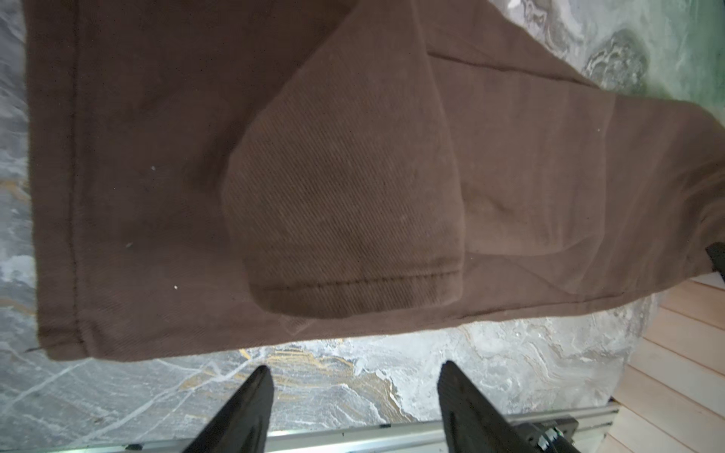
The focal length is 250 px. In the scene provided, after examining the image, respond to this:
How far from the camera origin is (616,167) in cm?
26.6

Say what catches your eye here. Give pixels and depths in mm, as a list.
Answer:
- hem (353, 290): 98 mm

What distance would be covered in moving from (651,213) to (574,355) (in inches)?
8.27

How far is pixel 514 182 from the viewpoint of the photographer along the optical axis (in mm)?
201

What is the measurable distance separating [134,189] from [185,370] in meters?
0.101

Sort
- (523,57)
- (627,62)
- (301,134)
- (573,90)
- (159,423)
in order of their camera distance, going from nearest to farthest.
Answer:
1. (301,134)
2. (159,423)
3. (523,57)
4. (573,90)
5. (627,62)

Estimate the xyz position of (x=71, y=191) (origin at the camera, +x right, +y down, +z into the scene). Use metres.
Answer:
(-0.121, -0.017, 0.108)

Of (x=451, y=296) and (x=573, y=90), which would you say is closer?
(x=451, y=296)

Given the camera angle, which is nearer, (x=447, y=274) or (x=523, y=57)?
(x=447, y=274)

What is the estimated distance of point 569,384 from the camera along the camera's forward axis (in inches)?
15.79

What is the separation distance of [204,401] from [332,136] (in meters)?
0.173

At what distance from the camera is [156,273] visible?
0.418 ft

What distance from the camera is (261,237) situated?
93 mm

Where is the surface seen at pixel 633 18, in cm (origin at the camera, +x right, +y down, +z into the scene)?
(25.1, -18.2, 22.9)

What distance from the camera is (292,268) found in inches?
3.76

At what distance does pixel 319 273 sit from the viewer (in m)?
0.096

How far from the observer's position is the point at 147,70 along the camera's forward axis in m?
0.109

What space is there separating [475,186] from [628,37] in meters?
0.217
